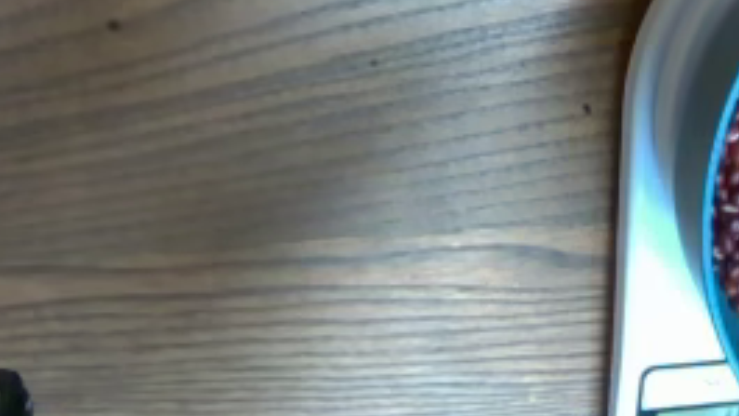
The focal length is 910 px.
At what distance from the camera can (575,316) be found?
0.320 metres

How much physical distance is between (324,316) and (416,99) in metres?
0.080

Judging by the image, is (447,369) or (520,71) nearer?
(520,71)

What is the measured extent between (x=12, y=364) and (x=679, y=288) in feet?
0.716

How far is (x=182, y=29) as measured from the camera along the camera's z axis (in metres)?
0.285

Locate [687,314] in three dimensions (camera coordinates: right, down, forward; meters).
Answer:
(0.107, 0.036, 0.299)

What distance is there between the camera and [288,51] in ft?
0.946

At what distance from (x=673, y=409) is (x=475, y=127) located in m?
0.119

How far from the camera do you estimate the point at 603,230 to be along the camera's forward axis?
1.020 feet

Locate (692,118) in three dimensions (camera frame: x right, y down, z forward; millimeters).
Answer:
(83, -22, 222)

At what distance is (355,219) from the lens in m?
0.305

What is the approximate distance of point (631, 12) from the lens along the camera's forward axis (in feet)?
0.950

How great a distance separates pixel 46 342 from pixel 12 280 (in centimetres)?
2.3

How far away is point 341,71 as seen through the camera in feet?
0.954

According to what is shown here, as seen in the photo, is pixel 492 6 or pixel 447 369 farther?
pixel 447 369

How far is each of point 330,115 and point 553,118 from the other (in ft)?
0.243

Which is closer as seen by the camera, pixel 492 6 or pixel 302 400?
pixel 492 6

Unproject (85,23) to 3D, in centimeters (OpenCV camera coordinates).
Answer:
(-8.6, -5.7, 28.3)

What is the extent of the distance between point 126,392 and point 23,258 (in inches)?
2.18

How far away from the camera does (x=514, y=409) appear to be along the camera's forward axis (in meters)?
0.328

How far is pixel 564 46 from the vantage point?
29.2 centimetres
